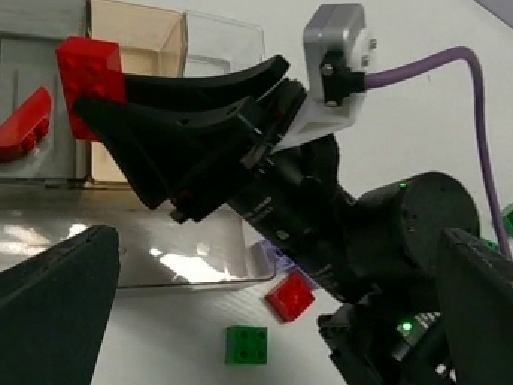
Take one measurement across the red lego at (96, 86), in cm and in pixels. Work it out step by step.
Actual size: about 3.4 cm
Edge pixels: (64, 91), (123, 83)
Apparent size = sqrt((123 - 64)^2 + (91 - 83)^2) = 60 px
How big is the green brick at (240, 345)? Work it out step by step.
Actual size: about 3.5 cm
Edge pixels: (225, 345), (266, 345)
Apparent size = 266 - 225 = 41 px
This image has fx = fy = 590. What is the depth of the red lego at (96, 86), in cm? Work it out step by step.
Distance from the camera = focal length * actual size / apparent size = 590 * 3.4 / 60 = 33.4 cm
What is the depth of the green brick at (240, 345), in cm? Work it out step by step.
Distance from the camera = focal length * actual size / apparent size = 590 * 3.5 / 41 = 50.4 cm
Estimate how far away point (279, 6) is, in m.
0.653
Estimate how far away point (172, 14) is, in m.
0.512
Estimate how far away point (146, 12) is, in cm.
50.5
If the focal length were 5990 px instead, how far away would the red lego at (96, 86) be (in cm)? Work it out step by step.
Distance from the camera = focal length * actual size / apparent size = 5990 * 3.4 / 60 = 339.4 cm
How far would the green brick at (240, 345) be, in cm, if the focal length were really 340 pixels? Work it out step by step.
Distance from the camera = focal length * actual size / apparent size = 340 * 3.5 / 41 = 29.0 cm
